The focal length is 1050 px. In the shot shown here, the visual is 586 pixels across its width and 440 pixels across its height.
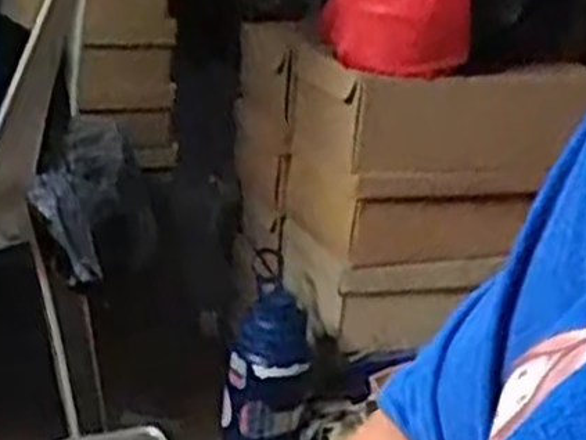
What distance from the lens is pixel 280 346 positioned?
43.76 inches

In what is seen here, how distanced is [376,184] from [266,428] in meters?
0.288

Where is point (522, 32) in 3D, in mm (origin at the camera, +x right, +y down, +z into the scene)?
(258, -210, 1233)

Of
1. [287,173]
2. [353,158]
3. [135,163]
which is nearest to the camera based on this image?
[353,158]

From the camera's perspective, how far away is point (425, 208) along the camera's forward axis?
1174mm

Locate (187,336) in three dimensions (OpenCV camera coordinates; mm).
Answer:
(-180, 200, 1789)

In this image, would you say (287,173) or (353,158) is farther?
(287,173)

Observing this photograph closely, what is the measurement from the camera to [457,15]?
111.9cm

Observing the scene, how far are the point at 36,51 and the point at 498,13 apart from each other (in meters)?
0.519

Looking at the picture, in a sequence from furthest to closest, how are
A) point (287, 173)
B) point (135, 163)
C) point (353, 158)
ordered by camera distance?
point (135, 163)
point (287, 173)
point (353, 158)

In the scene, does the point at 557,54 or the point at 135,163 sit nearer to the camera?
the point at 557,54

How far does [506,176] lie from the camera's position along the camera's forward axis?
1226 millimetres

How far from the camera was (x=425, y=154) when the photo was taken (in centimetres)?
117.2

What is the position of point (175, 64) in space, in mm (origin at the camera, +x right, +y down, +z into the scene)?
(-242, -316, 2183)

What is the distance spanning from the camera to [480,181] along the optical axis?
1211 millimetres

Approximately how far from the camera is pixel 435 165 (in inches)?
46.56

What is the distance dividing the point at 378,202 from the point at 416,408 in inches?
31.15

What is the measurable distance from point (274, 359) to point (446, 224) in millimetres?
251

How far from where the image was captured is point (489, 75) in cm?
121.1

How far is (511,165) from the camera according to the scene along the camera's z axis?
1.226 metres

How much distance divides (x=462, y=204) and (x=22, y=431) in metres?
0.672

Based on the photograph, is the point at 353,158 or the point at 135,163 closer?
the point at 353,158

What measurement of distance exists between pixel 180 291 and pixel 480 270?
680 millimetres
